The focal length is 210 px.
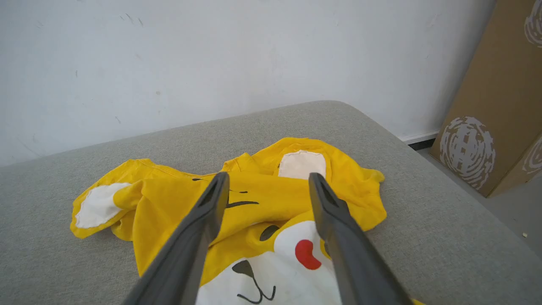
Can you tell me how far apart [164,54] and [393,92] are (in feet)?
2.128

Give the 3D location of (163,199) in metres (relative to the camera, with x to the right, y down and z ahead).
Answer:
(-0.103, 0.047, 0.205)

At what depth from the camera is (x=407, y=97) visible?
0.666 m

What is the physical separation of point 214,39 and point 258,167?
0.345 metres

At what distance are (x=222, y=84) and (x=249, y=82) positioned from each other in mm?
69

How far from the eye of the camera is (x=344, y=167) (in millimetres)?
256

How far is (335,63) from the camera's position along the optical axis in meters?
0.554

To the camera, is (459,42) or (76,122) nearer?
(76,122)

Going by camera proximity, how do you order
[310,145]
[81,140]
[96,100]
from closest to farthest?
1. [310,145]
2. [96,100]
3. [81,140]

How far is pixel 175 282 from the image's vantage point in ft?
0.189

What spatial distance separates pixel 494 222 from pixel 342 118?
10.30 inches

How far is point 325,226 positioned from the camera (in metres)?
0.080

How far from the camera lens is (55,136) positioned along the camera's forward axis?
1.721 ft

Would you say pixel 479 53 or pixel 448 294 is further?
pixel 479 53

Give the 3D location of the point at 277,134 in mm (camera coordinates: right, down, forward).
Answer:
(15, -29, 367)

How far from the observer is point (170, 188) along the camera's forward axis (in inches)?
8.18

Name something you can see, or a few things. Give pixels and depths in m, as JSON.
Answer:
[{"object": "brown cardboard box", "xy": [495, 97], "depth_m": 0.527}]

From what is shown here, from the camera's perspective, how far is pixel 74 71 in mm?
448
